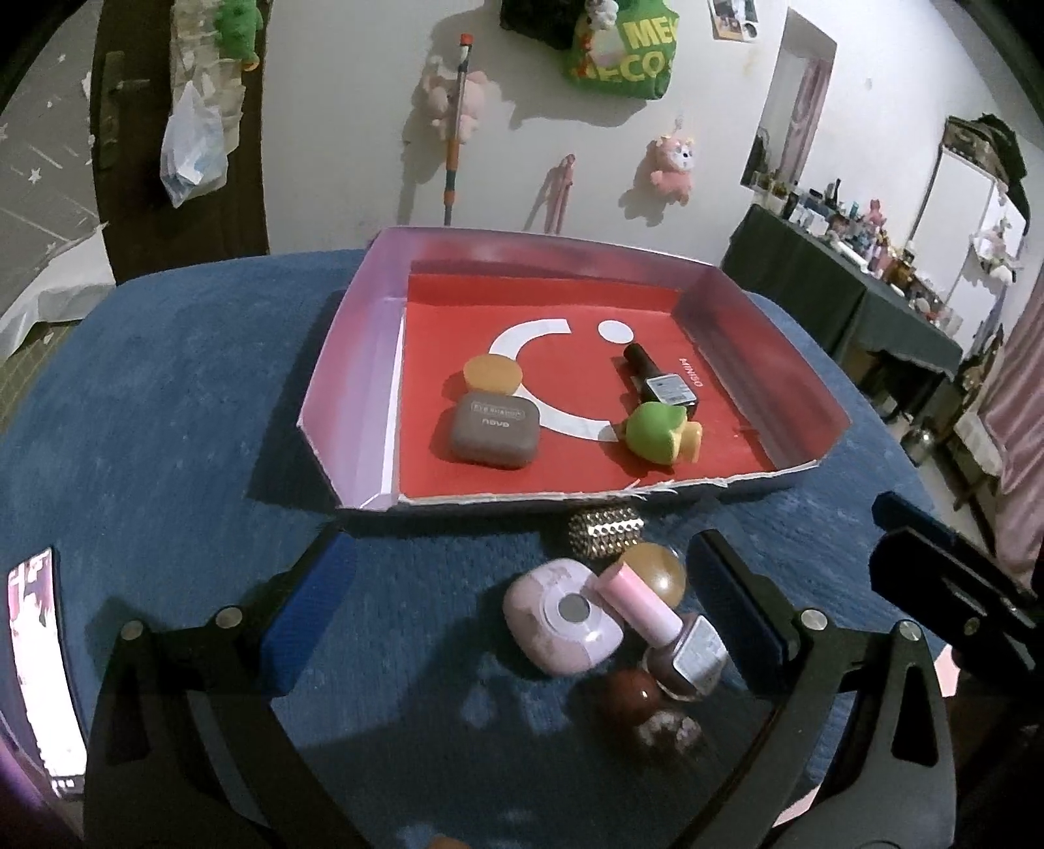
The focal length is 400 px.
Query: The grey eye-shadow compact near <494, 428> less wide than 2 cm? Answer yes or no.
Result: No
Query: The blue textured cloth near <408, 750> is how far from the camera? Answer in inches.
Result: Close to 4.5 in.
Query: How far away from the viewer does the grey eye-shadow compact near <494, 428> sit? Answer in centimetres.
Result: Close to 21.5 cm.
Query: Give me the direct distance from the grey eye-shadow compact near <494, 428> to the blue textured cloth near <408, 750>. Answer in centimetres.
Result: Roughly 16.4 cm.
